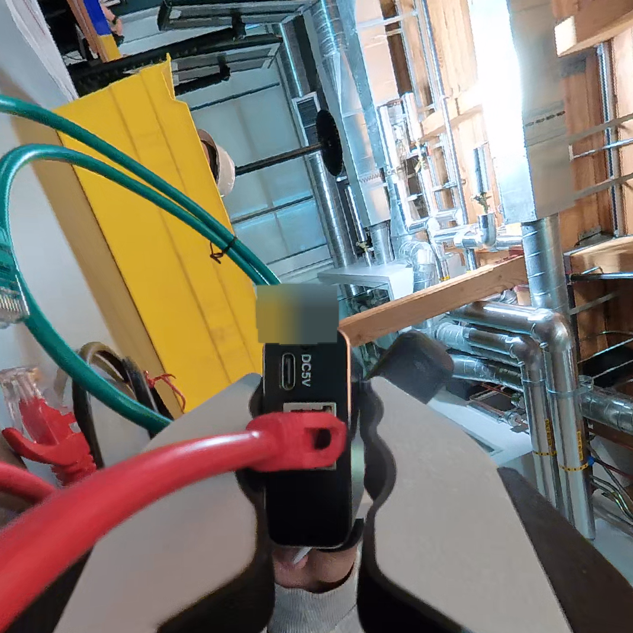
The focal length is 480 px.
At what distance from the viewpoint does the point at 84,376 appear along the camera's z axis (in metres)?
0.145

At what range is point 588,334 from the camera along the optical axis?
3.553 metres

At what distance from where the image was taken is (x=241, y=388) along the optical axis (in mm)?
116

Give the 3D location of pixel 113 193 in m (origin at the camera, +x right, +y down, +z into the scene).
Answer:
(-0.164, -0.091, 0.423)

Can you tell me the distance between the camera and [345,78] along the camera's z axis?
5.491m

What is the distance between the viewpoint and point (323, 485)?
4.44 inches

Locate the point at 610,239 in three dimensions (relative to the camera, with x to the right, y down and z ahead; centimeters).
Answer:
(200.4, -45.8, 336.3)

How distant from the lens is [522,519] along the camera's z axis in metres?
0.075

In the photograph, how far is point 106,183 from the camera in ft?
1.384

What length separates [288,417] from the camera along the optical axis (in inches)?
3.93

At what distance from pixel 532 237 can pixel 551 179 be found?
0.310m

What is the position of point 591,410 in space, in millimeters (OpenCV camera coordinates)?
(1712, 616, 2850)

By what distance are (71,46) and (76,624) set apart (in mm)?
4060

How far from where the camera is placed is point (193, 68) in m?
1.520
